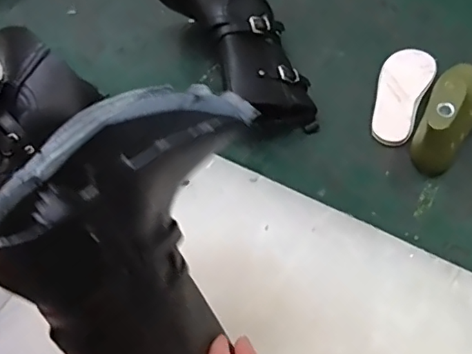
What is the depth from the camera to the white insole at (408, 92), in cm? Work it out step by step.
Edges: (417, 49), (378, 142)
Actual size across the line of sight: about 11.1 cm
Apparent size = sqrt((417 - 378)^2 + (142 - 49)^2) = 101 px
Focal length: about 520 px
Depth = focal length * actual size / apparent size = 520 * 11.1 / 101 = 57.1 cm
